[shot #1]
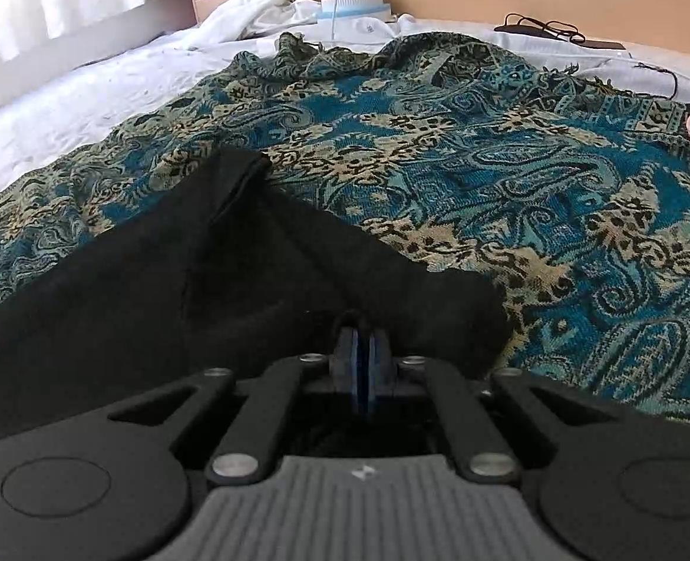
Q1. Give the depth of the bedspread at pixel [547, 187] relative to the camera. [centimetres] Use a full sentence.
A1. The range from the camera to the bedspread at pixel [547, 187] is 21.2 centimeters.

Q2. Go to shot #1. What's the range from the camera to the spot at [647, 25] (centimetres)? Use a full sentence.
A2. The distance from the camera to the spot at [647, 25] comes out to 44.6 centimeters.

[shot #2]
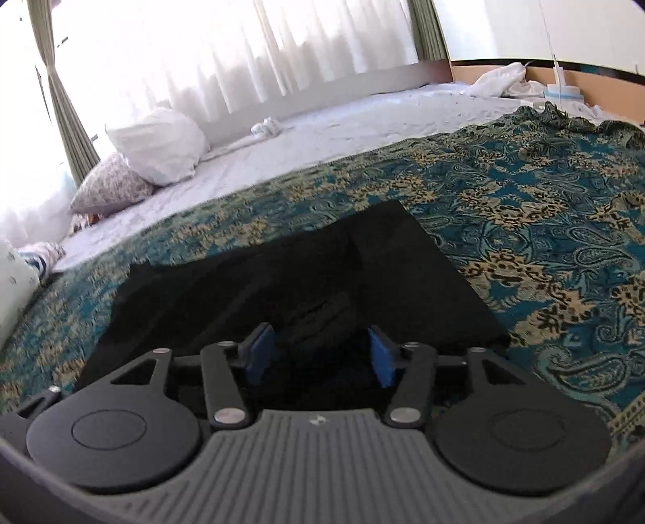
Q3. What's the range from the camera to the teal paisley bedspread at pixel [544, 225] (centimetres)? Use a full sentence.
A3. The distance from the camera to the teal paisley bedspread at pixel [544, 225] comes out to 24.0 centimeters.

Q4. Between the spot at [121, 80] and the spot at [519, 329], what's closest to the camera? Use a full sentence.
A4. Comparing the spot at [121, 80] and the spot at [519, 329], the smaller distance from the camera belongs to the spot at [519, 329].

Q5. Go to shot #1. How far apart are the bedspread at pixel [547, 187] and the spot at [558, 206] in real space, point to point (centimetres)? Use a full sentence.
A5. The vector from the bedspread at pixel [547, 187] to the spot at [558, 206] has a length of 1.7 centimeters.

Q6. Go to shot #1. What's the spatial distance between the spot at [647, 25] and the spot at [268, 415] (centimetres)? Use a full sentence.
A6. The spot at [268, 415] lies at a distance from the spot at [647, 25] of about 69.9 centimeters.

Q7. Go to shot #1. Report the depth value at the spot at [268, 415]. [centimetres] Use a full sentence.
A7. The picture puts the spot at [268, 415] at a depth of 7.4 centimeters.

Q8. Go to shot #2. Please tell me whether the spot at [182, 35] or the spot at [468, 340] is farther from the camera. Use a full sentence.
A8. Between the spot at [468, 340] and the spot at [182, 35], the one that lies farther from the camera is the spot at [182, 35].

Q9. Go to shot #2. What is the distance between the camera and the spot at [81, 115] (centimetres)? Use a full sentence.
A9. Looking through the camera, the spot at [81, 115] is about 130.0 centimeters away.

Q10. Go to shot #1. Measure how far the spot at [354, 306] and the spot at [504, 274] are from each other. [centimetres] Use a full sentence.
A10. From the spot at [354, 306] to the spot at [504, 274] it is 6.5 centimeters.

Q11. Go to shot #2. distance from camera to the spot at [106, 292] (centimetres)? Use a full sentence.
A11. Relative to the camera, the spot at [106, 292] sits at a depth of 41.1 centimeters.

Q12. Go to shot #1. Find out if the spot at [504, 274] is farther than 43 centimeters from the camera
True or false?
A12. False.

